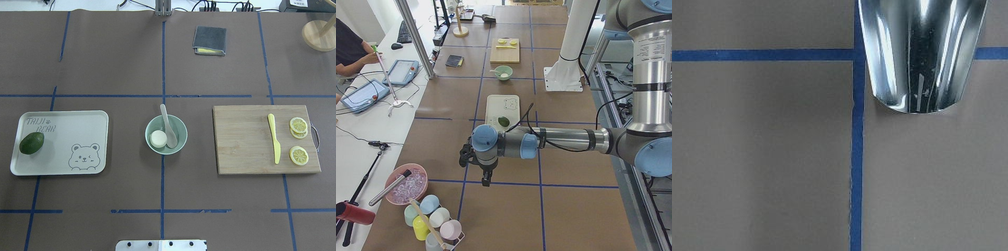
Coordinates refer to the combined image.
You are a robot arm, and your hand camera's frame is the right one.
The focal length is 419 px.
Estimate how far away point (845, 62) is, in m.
0.356
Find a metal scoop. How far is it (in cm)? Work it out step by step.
Position in the image: (924, 12)
Endpoints: (859, 12), (985, 12)
Size in pixels = 985 − 859 = 126 px
Actual size ≈ 9.3 cm
Depth = focal length × actual size / size in pixels = 419 × 9.3 / 126 = 30.9 cm
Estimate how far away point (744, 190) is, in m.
0.369
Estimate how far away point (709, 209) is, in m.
0.373
